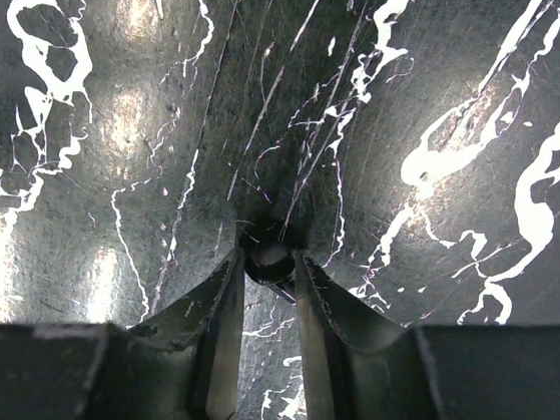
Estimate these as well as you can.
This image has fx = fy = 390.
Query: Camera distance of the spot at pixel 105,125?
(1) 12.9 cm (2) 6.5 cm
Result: (1)
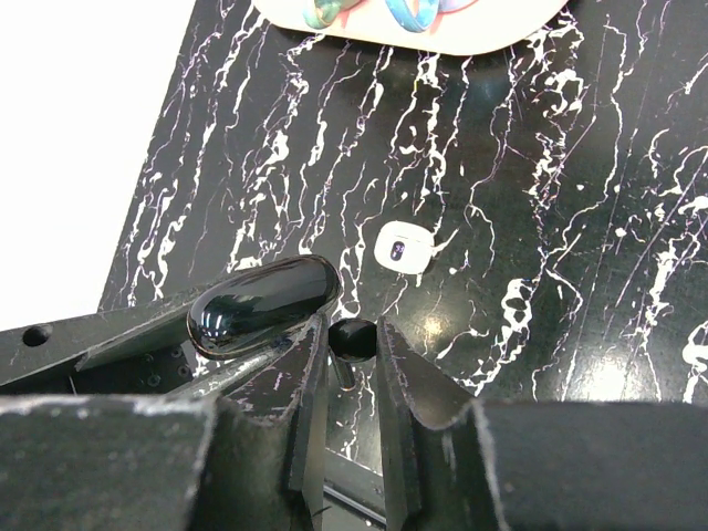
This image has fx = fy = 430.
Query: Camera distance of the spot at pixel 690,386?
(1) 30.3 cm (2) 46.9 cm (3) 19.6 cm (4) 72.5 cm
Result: (1)
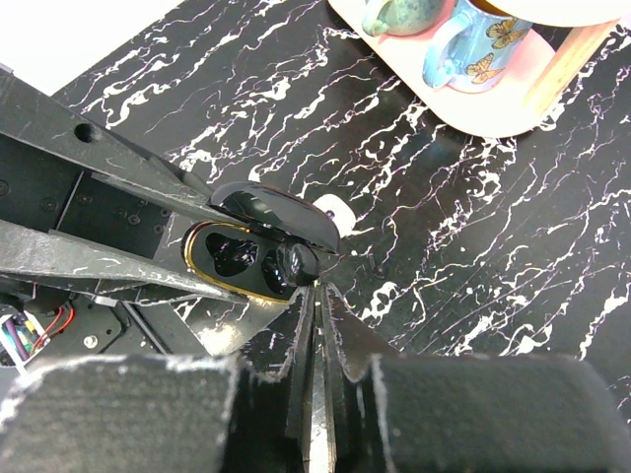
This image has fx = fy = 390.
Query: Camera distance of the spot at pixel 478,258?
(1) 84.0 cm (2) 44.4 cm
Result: (2)
